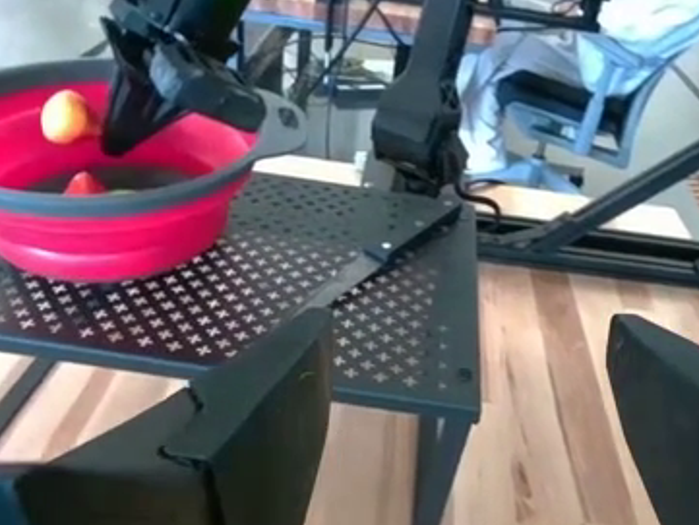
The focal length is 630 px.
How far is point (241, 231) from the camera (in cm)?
42.9
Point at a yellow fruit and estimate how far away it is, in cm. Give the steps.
Pixel: (68, 123)
Edge pixels: (55, 93), (74, 140)
Apparent span = sqrt((74 - 55)^2 + (140 - 93)^2) = 51 px
Actual span: about 3.2 cm
Depth = focal length * actual span / apparent span = 630 * 3.2 / 51 = 39.5 cm
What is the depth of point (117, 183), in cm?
43.7
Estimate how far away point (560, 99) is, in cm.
215.7
